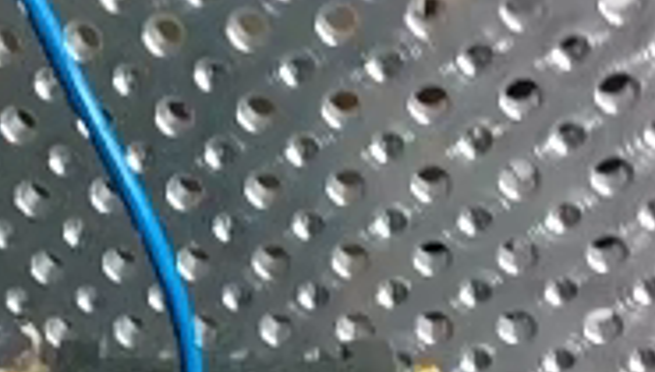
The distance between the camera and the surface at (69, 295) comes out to 0.279 metres.
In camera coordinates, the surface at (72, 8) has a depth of 0.248 metres.
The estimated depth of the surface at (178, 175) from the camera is 0.262 metres.
